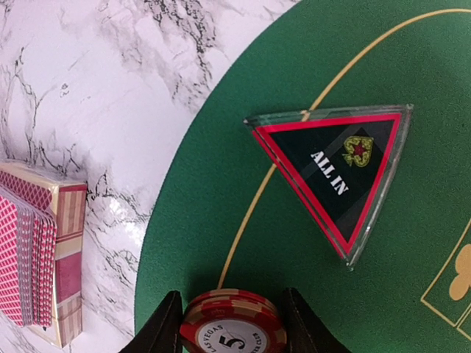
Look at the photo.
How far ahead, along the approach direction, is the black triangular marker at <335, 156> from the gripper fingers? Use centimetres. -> The black triangular marker at <335, 156>: 2.2 cm.
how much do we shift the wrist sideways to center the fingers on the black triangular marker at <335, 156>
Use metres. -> It's 0.039 m right.
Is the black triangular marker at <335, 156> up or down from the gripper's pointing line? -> It's up.
